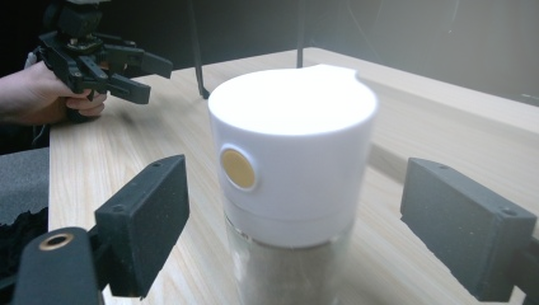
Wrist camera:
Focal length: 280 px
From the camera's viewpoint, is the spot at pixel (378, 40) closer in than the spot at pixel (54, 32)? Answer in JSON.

{"estimate": false}

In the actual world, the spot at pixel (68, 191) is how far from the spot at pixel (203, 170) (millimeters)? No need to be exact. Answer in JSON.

{"estimate_mm": 131}

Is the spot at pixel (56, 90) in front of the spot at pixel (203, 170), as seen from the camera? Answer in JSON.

{"estimate": false}

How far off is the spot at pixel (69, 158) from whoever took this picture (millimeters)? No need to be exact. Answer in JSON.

{"estimate_mm": 315}

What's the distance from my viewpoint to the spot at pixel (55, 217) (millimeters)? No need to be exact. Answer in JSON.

{"estimate_mm": 236}

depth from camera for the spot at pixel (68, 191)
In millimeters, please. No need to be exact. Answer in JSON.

{"estimate_mm": 266}

